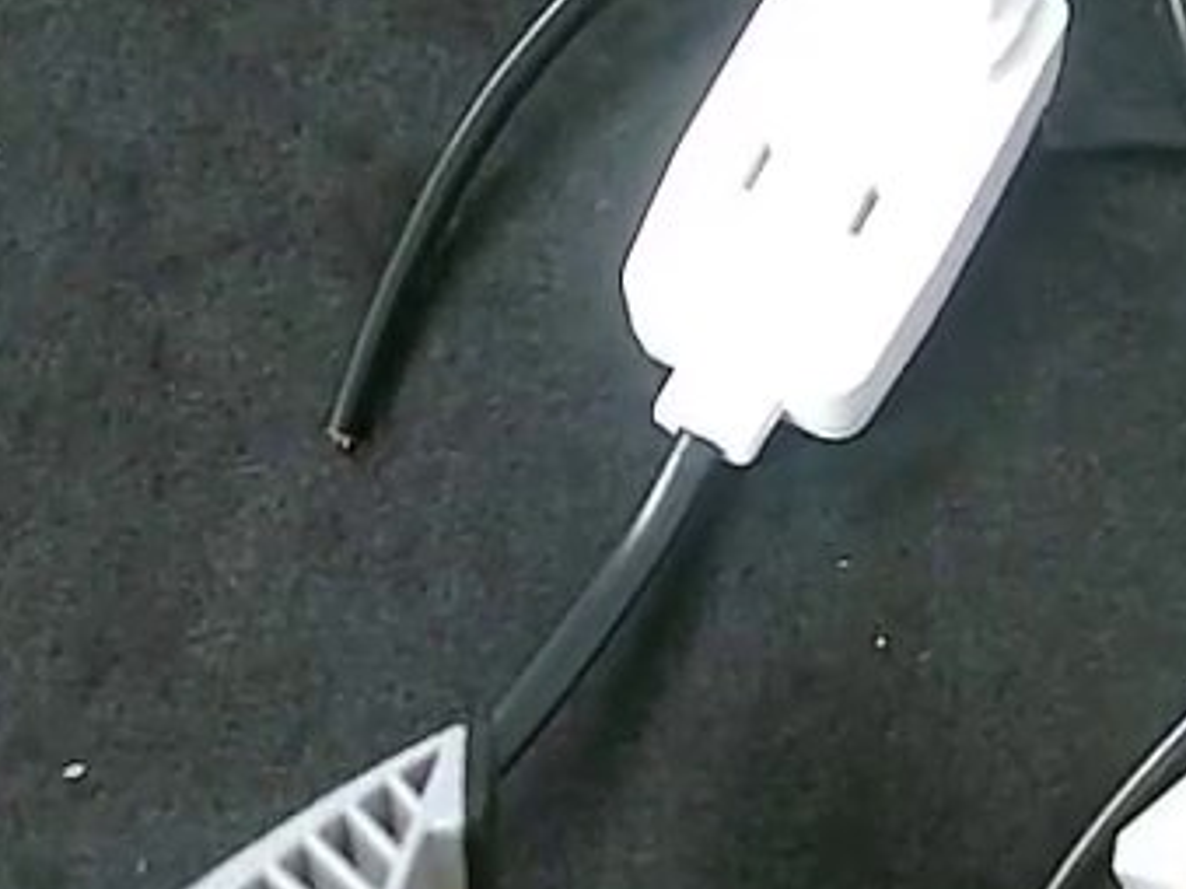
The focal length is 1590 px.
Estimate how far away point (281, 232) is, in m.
0.194
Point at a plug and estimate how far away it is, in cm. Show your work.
Position in the image: (855, 141)
Edges: (754, 20), (1020, 154)
Size in pixels = √((1020 - 754)² + (154 - 20)²) = 298 px
True size ≈ 3.0 cm
Depth = focal length · true size / size in pixels = 1590 · 3.0 / 298 = 16.0 cm
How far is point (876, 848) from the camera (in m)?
0.163
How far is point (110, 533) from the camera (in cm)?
18.7
